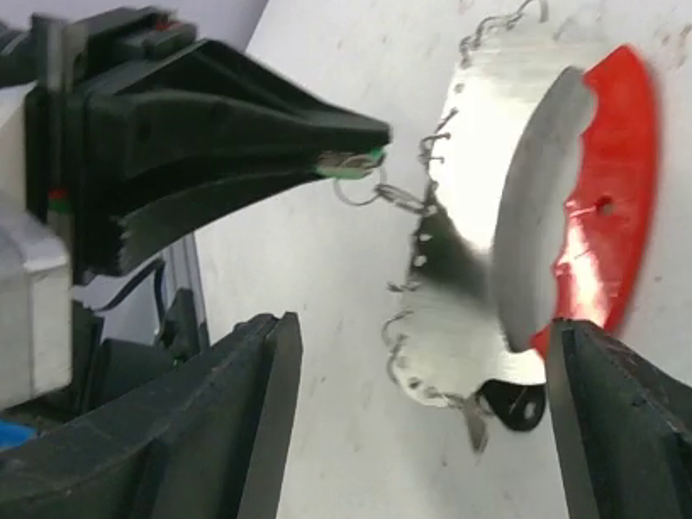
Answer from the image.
farther target (the point at 319,287, the point at 375,431) = point at 319,287
distance from camera to the point at 519,304 (cm) = 24.9
deeper of the point at 2,114 and the point at 589,56 = point at 589,56
the point at 89,445 depth from viewpoint (cm) = 8.4
sensor-to-point at 16,219 distance (cm) = 17.5
